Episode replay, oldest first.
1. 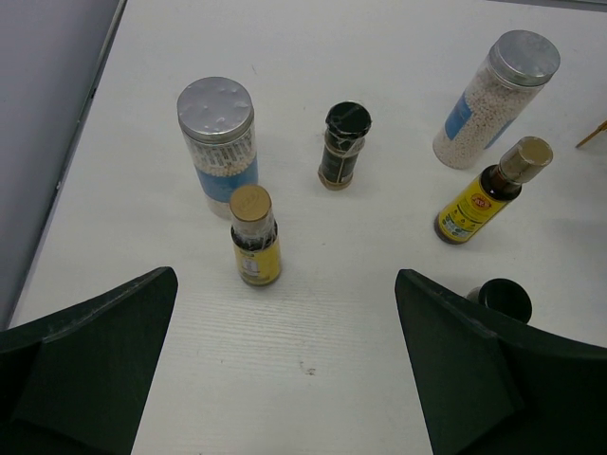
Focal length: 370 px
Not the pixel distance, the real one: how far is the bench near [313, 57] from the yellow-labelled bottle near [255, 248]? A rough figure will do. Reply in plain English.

Taking depth into account, the bench near [313, 57] and the yellow-labelled bottle near [255, 248] are 34 centimetres apart.

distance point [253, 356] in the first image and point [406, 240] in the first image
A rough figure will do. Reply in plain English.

The estimated distance from point [406, 240] in the first image to point [253, 356] in the first image is 20 centimetres.

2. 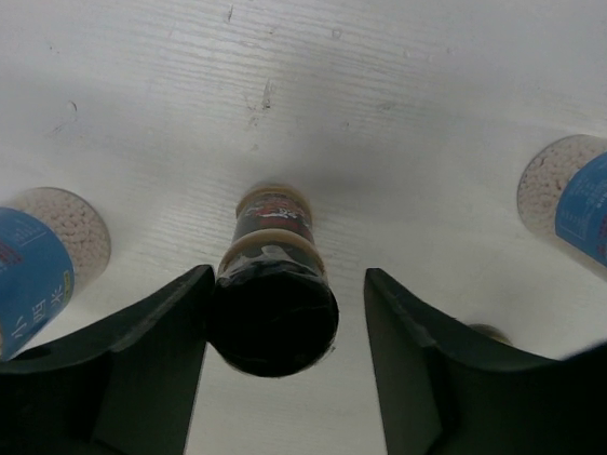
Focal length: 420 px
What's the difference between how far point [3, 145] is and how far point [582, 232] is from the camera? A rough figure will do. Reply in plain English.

Depth-wise, point [3, 145] exceeds point [582, 232] by 5 centimetres.

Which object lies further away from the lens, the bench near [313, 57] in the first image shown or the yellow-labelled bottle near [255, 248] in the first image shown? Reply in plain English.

Between the bench near [313, 57] in the first image shown and the yellow-labelled bottle near [255, 248] in the first image shown, the more distant from the lens is the bench.

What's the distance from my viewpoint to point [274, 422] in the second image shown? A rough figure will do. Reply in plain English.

The z-distance from the camera to point [274, 422] in the second image shown is 27 centimetres.

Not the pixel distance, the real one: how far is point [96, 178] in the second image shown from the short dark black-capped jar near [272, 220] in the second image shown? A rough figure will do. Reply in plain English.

A straight line from point [96, 178] in the second image shown to the short dark black-capped jar near [272, 220] in the second image shown would be 11 centimetres long.

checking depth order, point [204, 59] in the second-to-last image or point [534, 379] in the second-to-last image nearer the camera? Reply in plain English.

In the depth comparison of point [204, 59] in the second-to-last image and point [534, 379] in the second-to-last image, the closer one is point [534, 379] in the second-to-last image.

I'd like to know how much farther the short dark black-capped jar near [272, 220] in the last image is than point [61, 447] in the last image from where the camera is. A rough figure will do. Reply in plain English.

With point [61, 447] in the last image set to zero depth, the short dark black-capped jar near [272, 220] in the last image sits at 11 centimetres.

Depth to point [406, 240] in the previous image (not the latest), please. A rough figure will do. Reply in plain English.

Point [406, 240] in the previous image (not the latest) lies at roughly 41 centimetres from the camera.

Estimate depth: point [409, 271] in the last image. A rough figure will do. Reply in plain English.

The range from the camera to point [409, 271] in the last image is 24 centimetres.

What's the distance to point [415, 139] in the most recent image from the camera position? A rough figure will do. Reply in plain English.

In camera coordinates, point [415, 139] in the most recent image has a depth of 22 centimetres.

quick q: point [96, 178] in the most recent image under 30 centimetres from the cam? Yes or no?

yes

